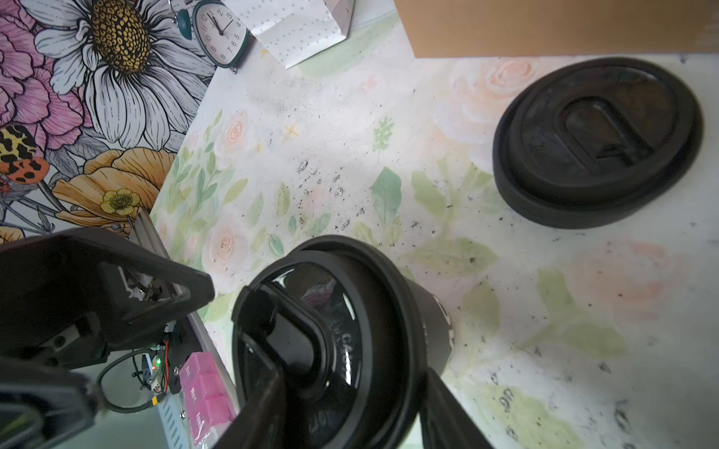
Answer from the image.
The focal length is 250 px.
Operator: Quick one: the spot at (627, 272) or the spot at (218, 378), which is farther out from the camera?
Robot: the spot at (218, 378)
Operator: distance from camera to the spot at (342, 259)?
Robot: about 3.8 inches
Operator: Say which is more distant from the camera: the spot at (263, 159) or the spot at (77, 234).
Robot: the spot at (263, 159)
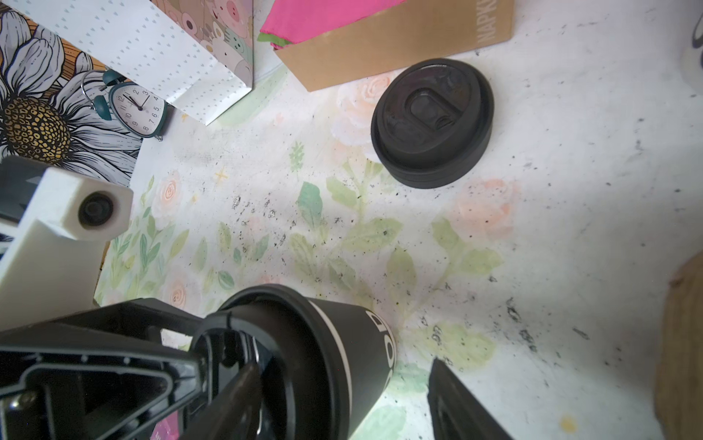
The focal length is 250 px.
Operator: Quick one: the spot at (603, 201) or the spot at (152, 60), which is farther out from the camera?
Robot: the spot at (152, 60)
Operator: distance from camera to the spot at (283, 39)?
Robot: about 9.5 inches
Operator: Say which is more distant from the camera: the spot at (111, 75) or the spot at (270, 217).
Robot: the spot at (111, 75)
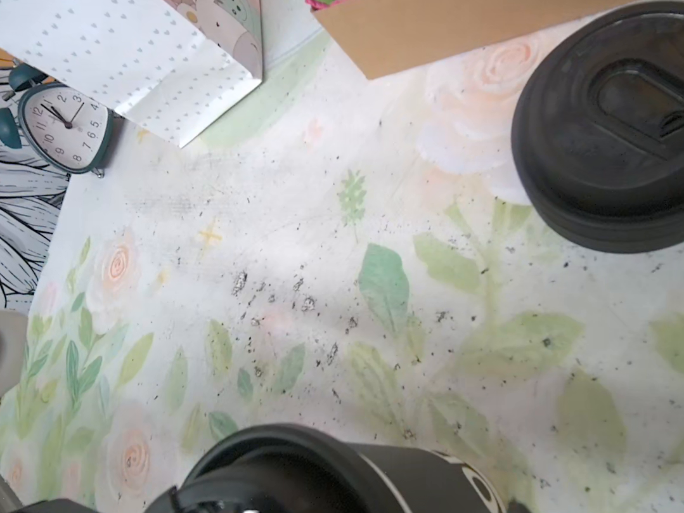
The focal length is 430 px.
Operator: Quick one: the spot at (603, 352) or the spot at (322, 229), which is farther out from the camera?
Robot: the spot at (322, 229)
Operator: distance from camera to the spot at (210, 181)?
Robot: about 14.5 inches
Operator: Say which is more distant from the camera: the spot at (241, 488) or the spot at (121, 276).
Robot: the spot at (121, 276)
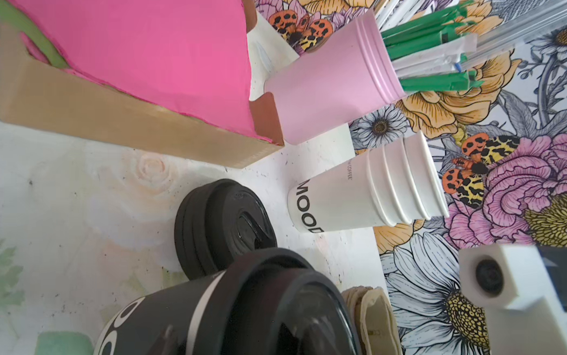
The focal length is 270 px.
Operator: Quick one: the spot at (441, 226) or the spot at (389, 53), which is farther out from the camera?
Robot: the spot at (441, 226)
Operator: distance from camera to the spot at (133, 246)?
Robot: about 6.4 inches
Operator: Say which is more distant from the camera: the spot at (269, 50) or the spot at (193, 157).
Robot: the spot at (269, 50)
